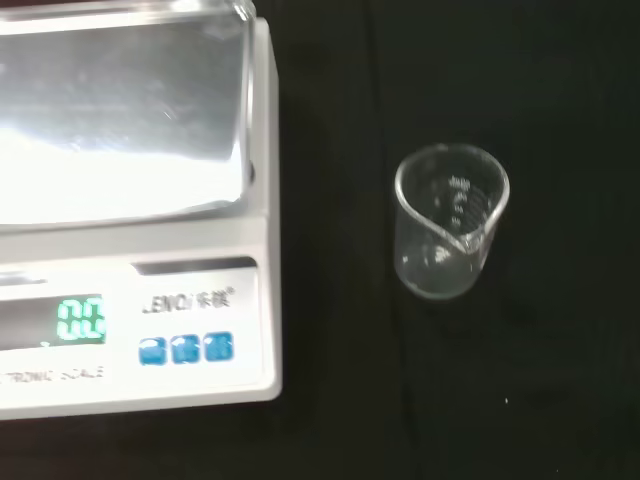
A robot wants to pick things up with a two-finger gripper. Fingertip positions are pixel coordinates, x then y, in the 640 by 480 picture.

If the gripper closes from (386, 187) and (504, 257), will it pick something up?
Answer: Yes

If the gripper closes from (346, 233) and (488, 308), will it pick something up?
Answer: No

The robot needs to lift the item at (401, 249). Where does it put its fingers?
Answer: [[372, 201], [520, 233]]

